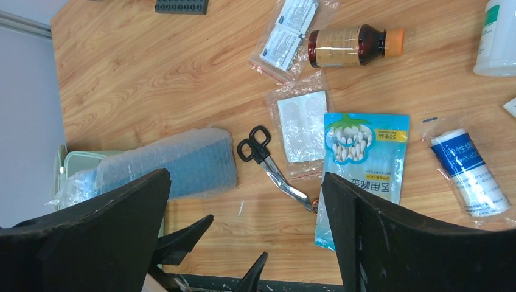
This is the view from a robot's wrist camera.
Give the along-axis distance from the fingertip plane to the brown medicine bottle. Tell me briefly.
18.3 cm from the fingertips.
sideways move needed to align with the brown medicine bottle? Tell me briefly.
Just about 10.7 cm right.
